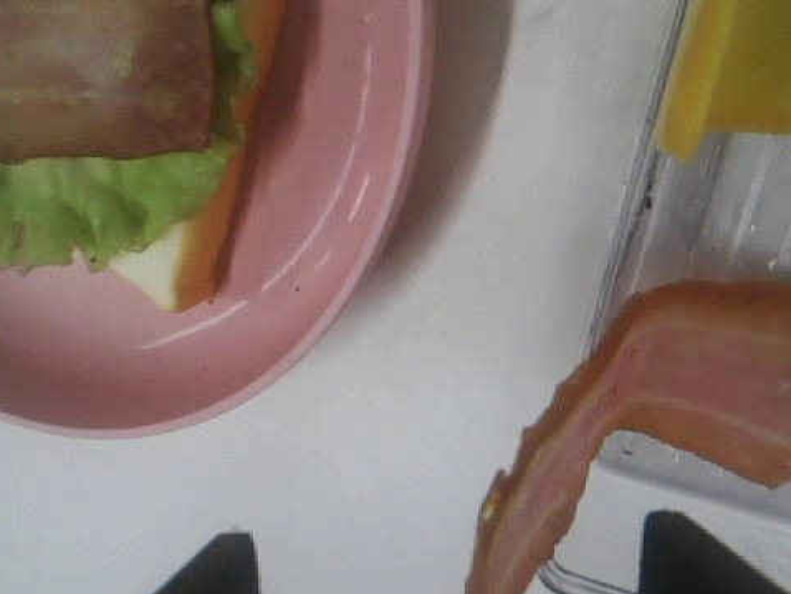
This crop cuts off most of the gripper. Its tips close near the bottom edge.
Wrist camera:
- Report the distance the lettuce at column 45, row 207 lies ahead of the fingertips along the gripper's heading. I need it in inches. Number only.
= 4.5
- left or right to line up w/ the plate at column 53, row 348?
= left
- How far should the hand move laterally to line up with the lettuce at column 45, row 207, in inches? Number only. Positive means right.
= -3.8
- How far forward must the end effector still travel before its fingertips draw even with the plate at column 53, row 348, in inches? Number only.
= 5.2
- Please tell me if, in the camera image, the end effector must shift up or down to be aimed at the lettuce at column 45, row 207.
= up
